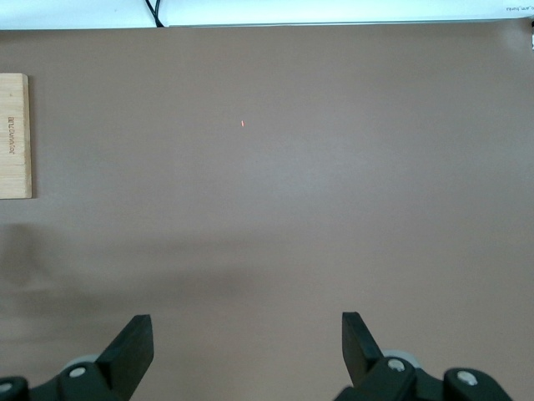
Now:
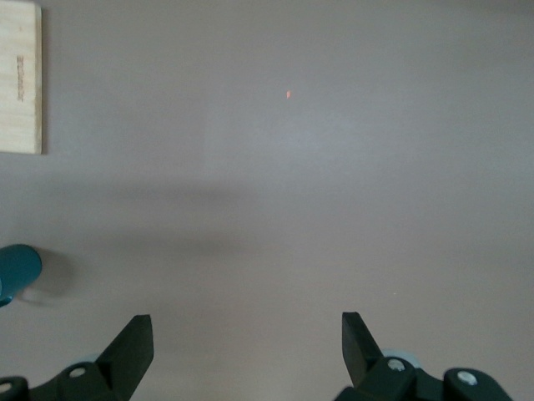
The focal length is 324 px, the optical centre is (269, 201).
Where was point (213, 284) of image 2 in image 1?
[193, 300]
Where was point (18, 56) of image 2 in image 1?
[9, 117]
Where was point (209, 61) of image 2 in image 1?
[171, 103]
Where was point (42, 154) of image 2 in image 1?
[32, 197]
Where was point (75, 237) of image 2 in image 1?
[65, 269]
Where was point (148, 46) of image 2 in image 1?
[119, 96]
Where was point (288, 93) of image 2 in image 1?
[242, 123]
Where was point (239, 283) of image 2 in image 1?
[216, 297]
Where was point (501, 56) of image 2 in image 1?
[422, 71]
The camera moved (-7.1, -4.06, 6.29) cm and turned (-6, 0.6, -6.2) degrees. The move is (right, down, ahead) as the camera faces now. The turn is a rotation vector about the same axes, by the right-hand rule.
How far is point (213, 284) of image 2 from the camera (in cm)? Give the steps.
Match in image 1: (193, 300)
Lens distortion: small
Corrected for the turn = (193, 300) rotated by (6, -0.6, 6.2) degrees = (183, 256)
Shift in x = 183 − 213 = -30 px
Pixels from centre = 183 − 269 = -86 px
Depth = (focal length × move right − pixels from centre × move ahead) / shift = (324 × (-7.1) − (-86) × 6.29) / (-30) = (-2300.4 − (-540.94)) / (-30) = -1759.46 / (-30) = 58.6 cm
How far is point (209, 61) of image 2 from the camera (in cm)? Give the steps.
Match in image 1: (171, 103)
Lens distortion: small
Corrected for the turn = (171, 103) rotated by (6, -0.6, 6.2) degrees = (177, 53)
Shift in x = 177 − 209 = -32 px
Pixels from centre = 177 − 269 = -92 px
Depth = (focal length × move right − pixels from centre × move ahead) / shift = (324 × (-7.1) − (-92) × 6.29) / (-32) = (-2300.4 − (-578.68)) / (-32) = -1721.72 / (-32) = 53.8 cm
